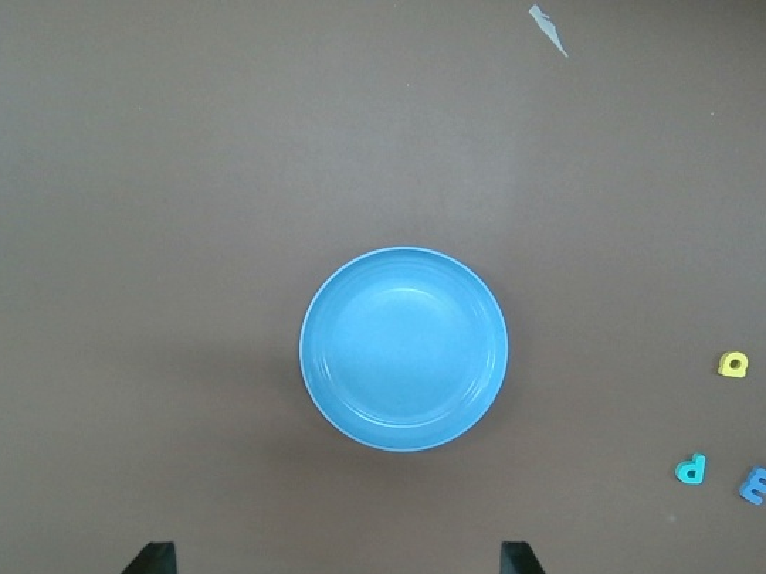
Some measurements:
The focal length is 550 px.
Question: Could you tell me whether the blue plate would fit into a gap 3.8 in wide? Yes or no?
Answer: no

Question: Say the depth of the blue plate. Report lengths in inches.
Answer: 21.0 in

